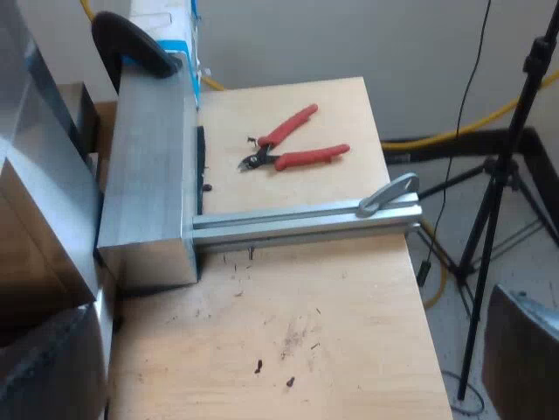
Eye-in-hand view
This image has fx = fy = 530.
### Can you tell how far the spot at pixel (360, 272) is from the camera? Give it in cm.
roughly 54.4 cm

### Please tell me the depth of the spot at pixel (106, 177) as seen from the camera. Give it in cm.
roughly 57.6 cm

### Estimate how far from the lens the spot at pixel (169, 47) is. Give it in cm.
roughly 67.3 cm

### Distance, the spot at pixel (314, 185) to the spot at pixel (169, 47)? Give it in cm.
roughly 25.7 cm

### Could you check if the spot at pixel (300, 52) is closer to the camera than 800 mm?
no

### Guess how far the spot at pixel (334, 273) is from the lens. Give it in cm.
roughly 54.5 cm

